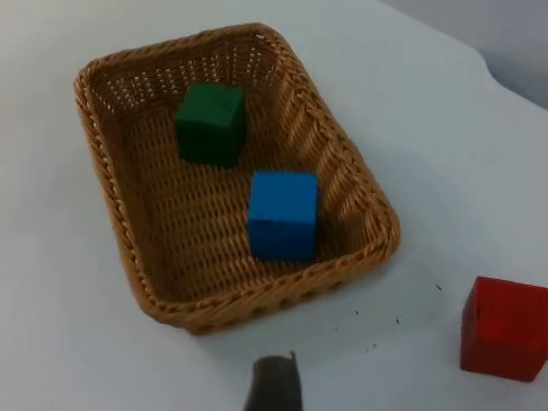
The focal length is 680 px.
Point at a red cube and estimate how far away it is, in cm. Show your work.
Location: (509, 326)
Endpoints: (500, 377), (517, 282)
Size in pixels = √((517 - 500)² + (377 - 282)²) = 97 px
Physical size ≈ 6.7 cm
Distance = focal length × physical size / size in pixels = 680 × 6.7 / 97 = 47.0 cm
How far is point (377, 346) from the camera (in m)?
0.505
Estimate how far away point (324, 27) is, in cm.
73.8
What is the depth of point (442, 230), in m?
0.566
